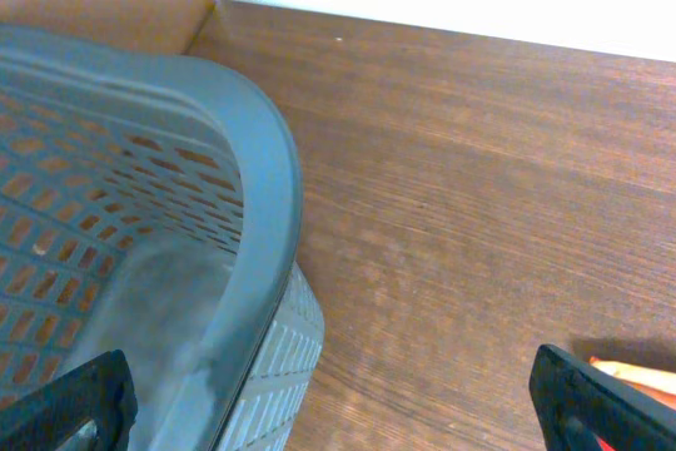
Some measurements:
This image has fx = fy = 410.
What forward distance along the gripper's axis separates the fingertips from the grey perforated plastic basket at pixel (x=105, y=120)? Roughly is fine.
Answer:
0.14 m or so.
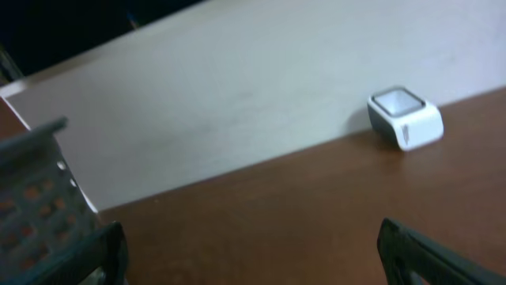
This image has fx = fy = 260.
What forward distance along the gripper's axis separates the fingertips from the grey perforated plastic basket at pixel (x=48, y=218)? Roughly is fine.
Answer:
0.10 m or so.
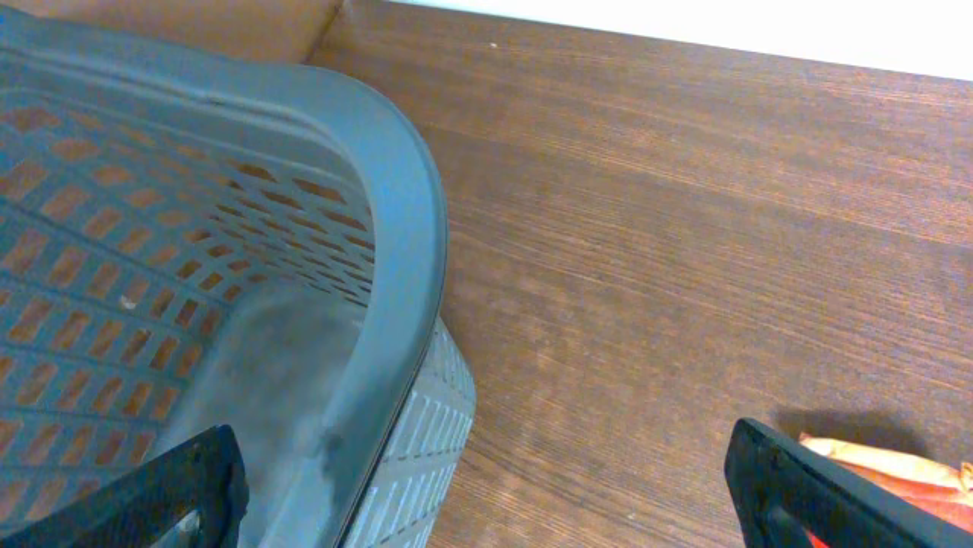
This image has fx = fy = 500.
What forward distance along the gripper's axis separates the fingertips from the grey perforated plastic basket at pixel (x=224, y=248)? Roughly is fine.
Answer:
0.26 m or so.
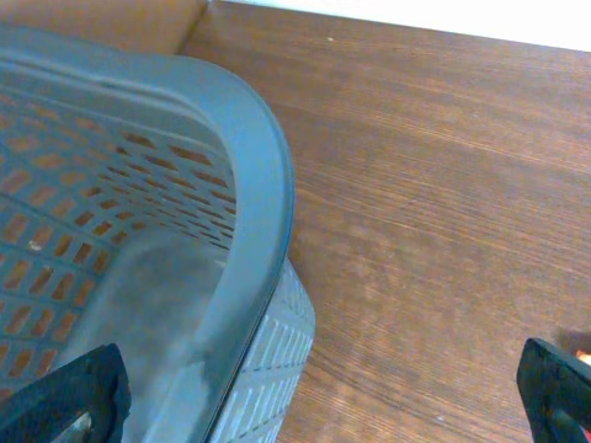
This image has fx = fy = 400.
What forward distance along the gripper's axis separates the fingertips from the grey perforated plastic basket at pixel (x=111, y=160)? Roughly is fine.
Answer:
0.19 m or so.
